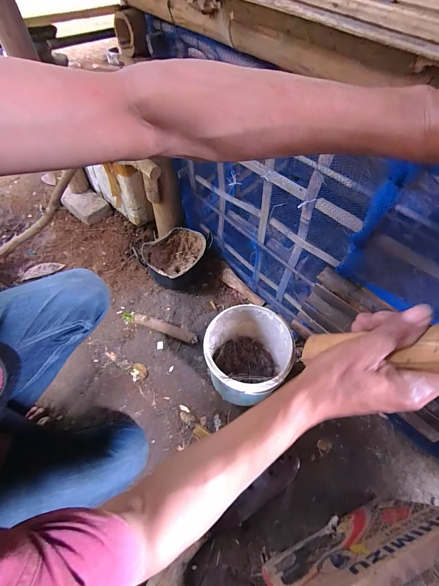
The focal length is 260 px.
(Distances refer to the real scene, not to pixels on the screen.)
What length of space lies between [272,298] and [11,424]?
624mm

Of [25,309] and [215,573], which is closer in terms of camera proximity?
[25,309]

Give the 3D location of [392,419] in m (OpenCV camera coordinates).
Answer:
(0.415, 0.303, 0.633)

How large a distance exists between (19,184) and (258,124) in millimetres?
1297

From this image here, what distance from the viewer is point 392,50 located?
8.79 inches

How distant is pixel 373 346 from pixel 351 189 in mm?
296

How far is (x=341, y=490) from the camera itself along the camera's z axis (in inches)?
22.26

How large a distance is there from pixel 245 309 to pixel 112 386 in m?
0.390

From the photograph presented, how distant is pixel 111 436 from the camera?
0.500m

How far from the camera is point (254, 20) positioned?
310 mm

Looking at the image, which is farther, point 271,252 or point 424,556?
point 271,252

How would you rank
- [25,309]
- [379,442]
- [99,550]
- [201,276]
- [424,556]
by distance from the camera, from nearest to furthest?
[99,550] → [424,556] → [25,309] → [379,442] → [201,276]

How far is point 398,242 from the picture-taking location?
1.312ft

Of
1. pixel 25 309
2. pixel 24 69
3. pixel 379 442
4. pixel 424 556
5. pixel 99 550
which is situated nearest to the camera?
pixel 24 69

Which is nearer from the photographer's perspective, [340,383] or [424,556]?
[340,383]

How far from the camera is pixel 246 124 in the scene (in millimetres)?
204

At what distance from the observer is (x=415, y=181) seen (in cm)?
33.7

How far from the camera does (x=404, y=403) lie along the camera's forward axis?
18.9 cm

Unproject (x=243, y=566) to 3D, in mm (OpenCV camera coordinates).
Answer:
(45, 521, 502)

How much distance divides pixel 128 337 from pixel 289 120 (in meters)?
0.675

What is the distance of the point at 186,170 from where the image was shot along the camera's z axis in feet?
2.319

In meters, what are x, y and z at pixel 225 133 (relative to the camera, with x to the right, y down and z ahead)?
(0.005, -0.128, 0.212)

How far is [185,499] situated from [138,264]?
29.30 inches
